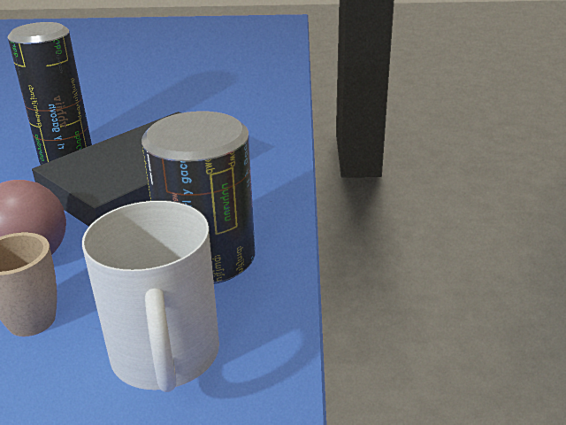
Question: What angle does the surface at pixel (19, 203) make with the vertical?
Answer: 55°

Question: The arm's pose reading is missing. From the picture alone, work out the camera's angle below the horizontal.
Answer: 32°

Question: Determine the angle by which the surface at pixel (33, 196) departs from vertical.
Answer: 55°

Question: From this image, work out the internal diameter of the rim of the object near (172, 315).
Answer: 7.0 cm

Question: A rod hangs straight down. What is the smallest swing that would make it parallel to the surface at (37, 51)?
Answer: 0°

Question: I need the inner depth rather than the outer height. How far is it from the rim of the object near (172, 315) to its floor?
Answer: 8.6 cm

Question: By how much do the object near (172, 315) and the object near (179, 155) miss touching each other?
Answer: 2.7 cm

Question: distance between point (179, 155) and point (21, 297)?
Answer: 13.5 cm

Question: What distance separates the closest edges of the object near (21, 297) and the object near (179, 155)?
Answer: 7.4 cm

